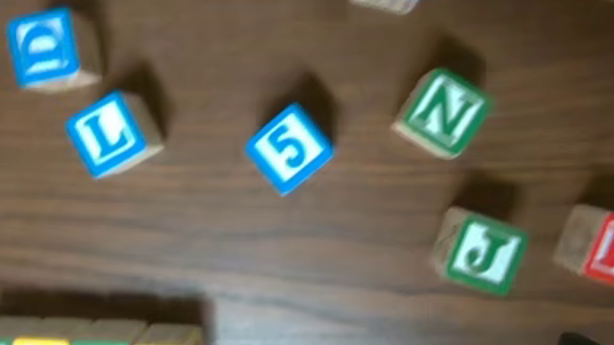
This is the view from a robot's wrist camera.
Input: camera to the surface at (173, 304) distance pls
In centimeters, please.
Output: Around 27.4cm.
Input: How far apart are the surface at (98, 139) and the surface at (3, 122) in real space, point to point? In centimeters, please.
Output: ~7.3cm
Input: Please report the distance between the lens and the surface at (3, 122). In centimeters, please.
Output: It's 26.9cm away.
Input: Estimate the camera's range to the surface at (183, 40). In centimeters, please.
Output: Roughly 26.4cm from the viewpoint.
